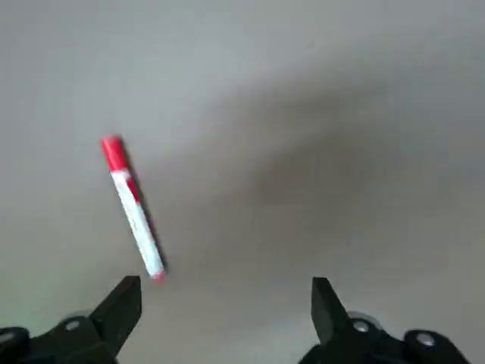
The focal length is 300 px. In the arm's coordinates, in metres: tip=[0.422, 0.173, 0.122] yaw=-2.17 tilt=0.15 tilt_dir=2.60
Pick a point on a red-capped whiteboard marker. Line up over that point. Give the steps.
Red-capped whiteboard marker: pixel (111, 144)
Going straight down, the gripper lands at: (235, 205)
Gap right in the picture ~ -0.105 m
Gap up in the picture ~ 0.059 m
Picture right, in the arm's axes = (cos(yaw), sin(yaw)) = (cos(-2.17), sin(-2.17)) = (-0.564, -0.826)
Picture up, in the arm's axes = (-sin(yaw), cos(yaw)) = (0.826, -0.564)
Move = gap right * picture right + gap up * picture up = -0.105 * (-0.564, -0.826) + 0.059 * (0.826, -0.564) = (0.108, 0.053) m
Goal = tip + move = (0.422, 0.173) + (0.108, 0.053) = (0.530, 0.226) m
Length of the move = sqrt(0.108**2 + 0.053**2) = 0.120 m
Lined up before the move (within 0.02 m)? 0.120 >= 0.02, so no
